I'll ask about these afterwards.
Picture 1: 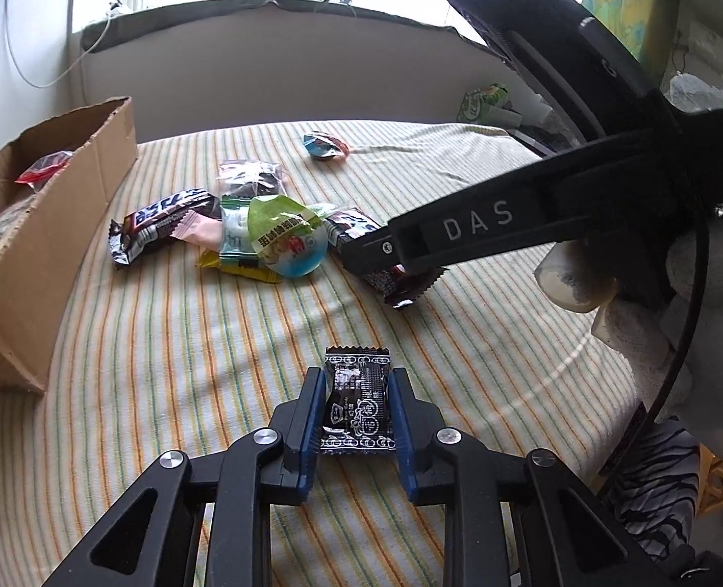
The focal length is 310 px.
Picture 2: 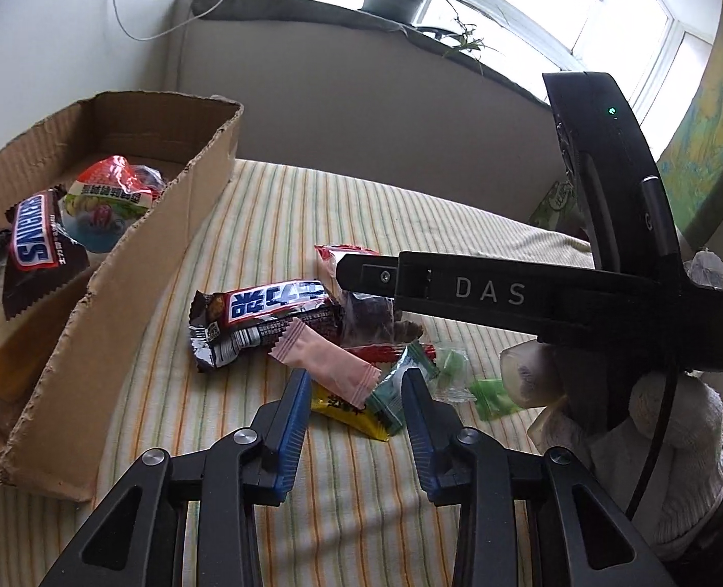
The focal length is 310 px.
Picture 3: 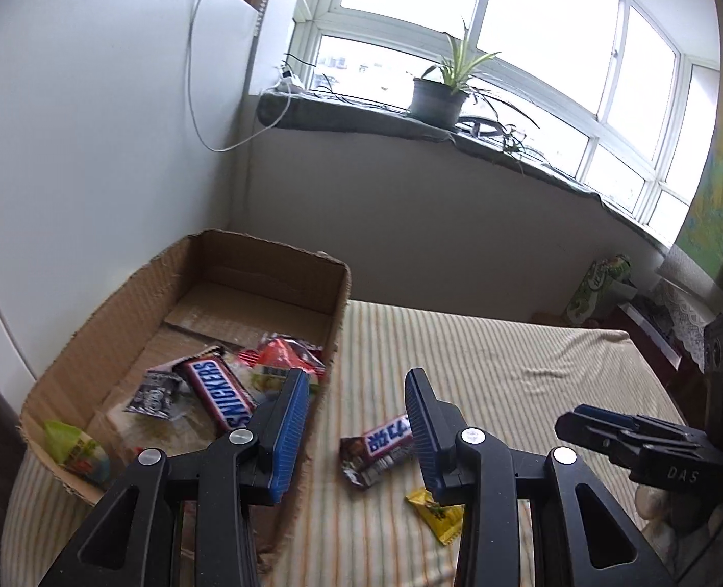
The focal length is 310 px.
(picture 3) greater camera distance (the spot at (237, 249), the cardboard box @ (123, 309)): spot at (237, 249)
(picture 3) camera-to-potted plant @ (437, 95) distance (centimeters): 63
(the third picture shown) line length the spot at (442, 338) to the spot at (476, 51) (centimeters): 144
